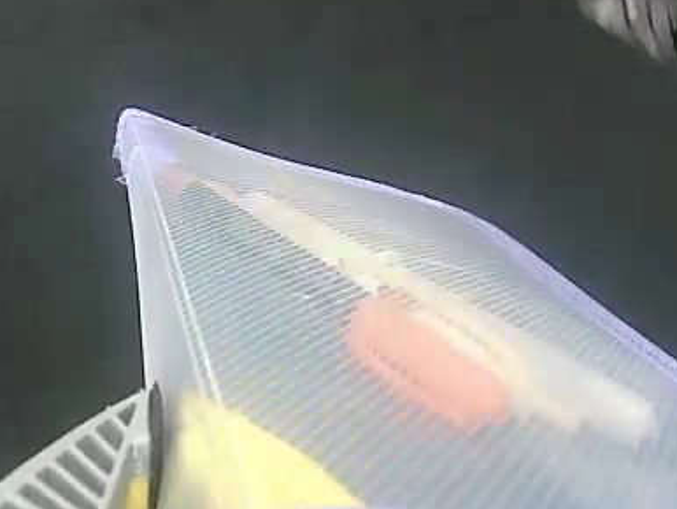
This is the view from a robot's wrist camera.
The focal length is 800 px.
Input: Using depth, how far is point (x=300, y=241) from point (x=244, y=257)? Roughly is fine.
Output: Close to 1 in.
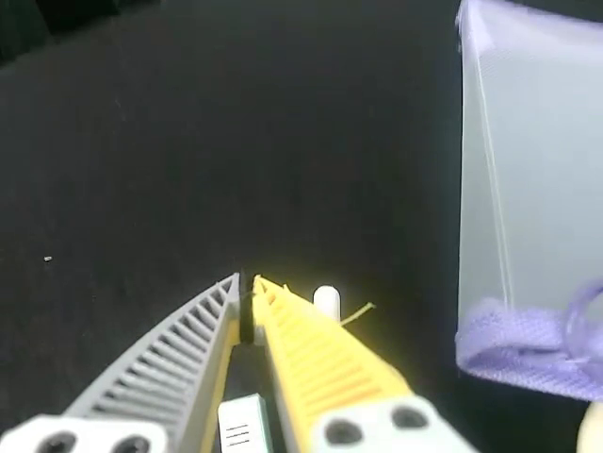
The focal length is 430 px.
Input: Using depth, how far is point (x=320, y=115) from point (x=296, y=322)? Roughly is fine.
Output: Close to 8 in.
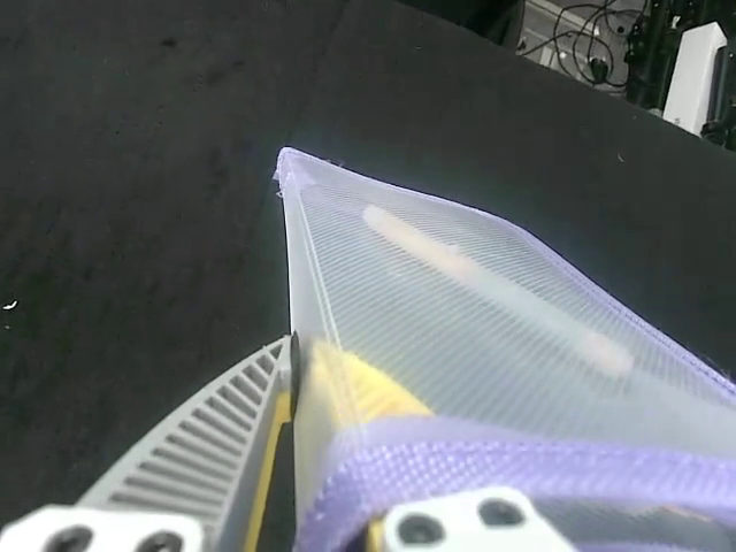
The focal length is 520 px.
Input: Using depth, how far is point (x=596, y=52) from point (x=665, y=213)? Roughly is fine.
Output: Close to 50 in.
